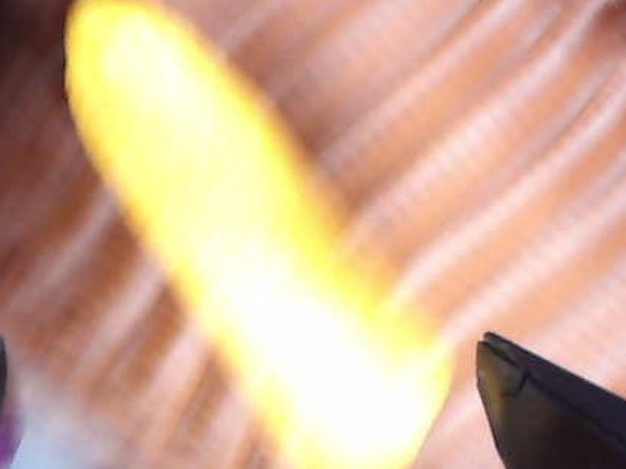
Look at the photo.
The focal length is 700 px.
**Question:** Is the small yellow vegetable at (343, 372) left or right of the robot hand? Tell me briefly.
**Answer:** It's right for the small yellow vegetable at (343, 372).

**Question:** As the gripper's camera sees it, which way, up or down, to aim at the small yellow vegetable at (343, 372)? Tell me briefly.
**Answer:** Down.

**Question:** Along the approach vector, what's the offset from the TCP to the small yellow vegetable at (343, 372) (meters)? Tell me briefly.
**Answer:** About 0.088 meters along the axis.

